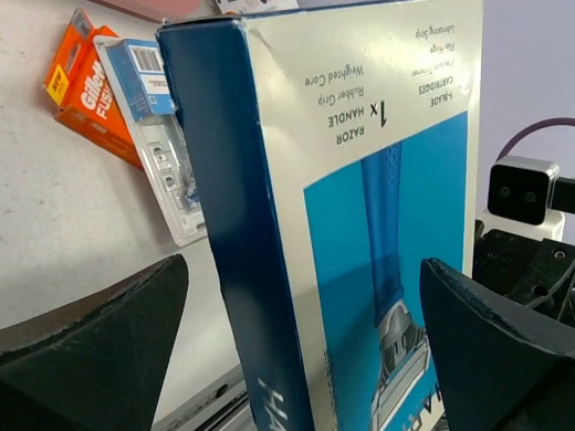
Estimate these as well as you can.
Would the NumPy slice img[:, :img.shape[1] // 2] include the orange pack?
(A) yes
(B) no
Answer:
(A)
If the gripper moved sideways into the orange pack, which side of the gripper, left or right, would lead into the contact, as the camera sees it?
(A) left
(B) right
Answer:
(A)
